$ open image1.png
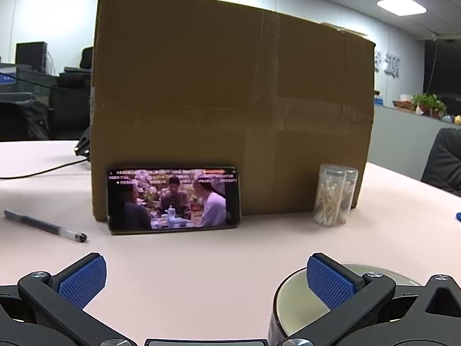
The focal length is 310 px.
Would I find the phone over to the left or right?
left
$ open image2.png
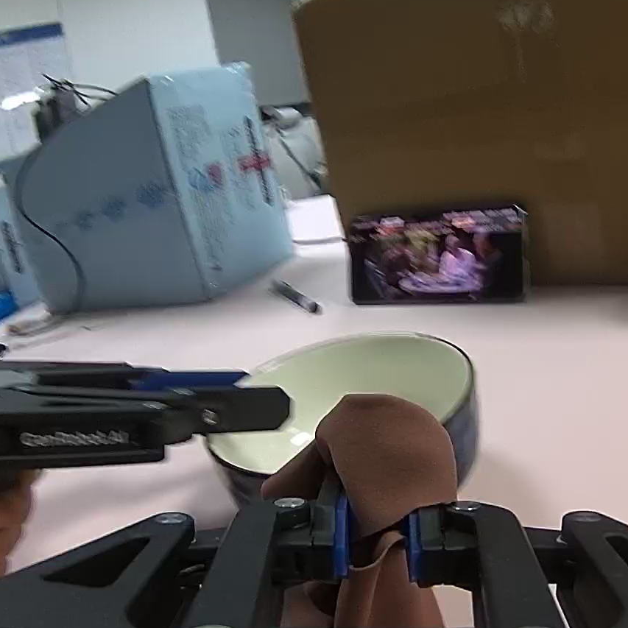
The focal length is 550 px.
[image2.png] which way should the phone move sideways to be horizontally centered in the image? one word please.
left
